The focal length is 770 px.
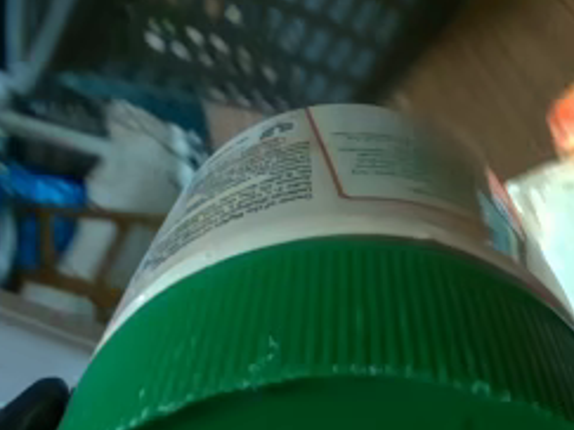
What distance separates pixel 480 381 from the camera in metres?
0.068

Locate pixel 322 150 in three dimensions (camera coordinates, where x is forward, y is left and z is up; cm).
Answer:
(11.4, -0.6, 1.0)

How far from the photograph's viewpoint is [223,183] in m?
0.112

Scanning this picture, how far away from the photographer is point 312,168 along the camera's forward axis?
0.106 meters

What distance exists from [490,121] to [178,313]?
482mm

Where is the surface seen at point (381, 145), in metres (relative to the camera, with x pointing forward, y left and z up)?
(0.119, -0.015, 0.011)

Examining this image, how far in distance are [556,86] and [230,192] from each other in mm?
432

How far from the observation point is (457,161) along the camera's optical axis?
0.126 m

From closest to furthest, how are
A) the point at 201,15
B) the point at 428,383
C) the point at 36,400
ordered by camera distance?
the point at 428,383
the point at 36,400
the point at 201,15

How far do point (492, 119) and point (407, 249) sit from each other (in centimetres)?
47.3

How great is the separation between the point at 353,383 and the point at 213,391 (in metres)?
0.012

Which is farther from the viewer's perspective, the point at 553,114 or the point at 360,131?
the point at 553,114

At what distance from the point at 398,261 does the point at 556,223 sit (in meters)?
0.368

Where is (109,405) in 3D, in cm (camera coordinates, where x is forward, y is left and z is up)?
(7.5, 1.6, -1.8)

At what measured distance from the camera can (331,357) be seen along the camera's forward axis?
6.8 centimetres

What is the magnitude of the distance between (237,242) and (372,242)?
1.6cm

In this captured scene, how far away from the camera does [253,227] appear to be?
9.2 cm

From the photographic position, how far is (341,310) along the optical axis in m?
0.074

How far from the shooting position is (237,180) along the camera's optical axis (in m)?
0.109

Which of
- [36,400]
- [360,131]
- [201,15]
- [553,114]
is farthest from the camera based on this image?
[201,15]

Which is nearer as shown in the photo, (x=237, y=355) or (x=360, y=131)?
(x=237, y=355)

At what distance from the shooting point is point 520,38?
0.526m

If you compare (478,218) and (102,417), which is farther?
(478,218)
